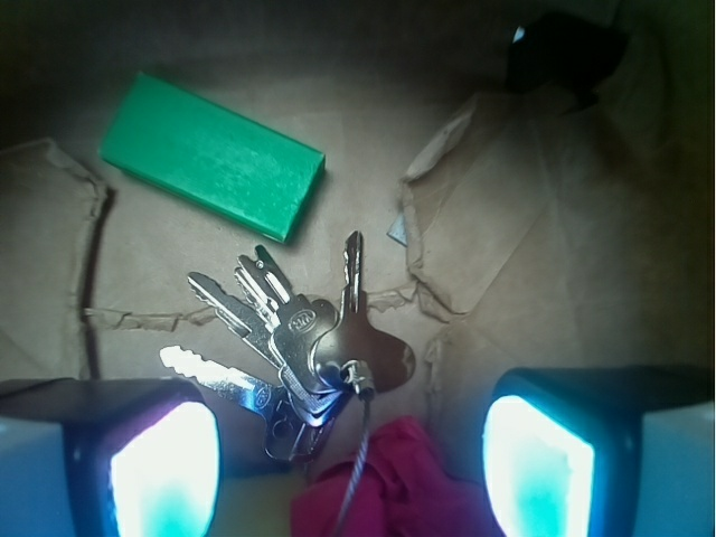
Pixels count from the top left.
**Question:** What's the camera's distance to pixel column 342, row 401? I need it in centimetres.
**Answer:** around 11.1cm

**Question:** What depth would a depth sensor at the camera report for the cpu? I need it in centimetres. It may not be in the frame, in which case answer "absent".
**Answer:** absent

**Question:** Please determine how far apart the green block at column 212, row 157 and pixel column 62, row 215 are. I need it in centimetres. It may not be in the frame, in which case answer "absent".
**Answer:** around 5.3cm

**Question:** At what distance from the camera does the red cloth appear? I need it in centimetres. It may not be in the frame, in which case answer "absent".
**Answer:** around 7.8cm

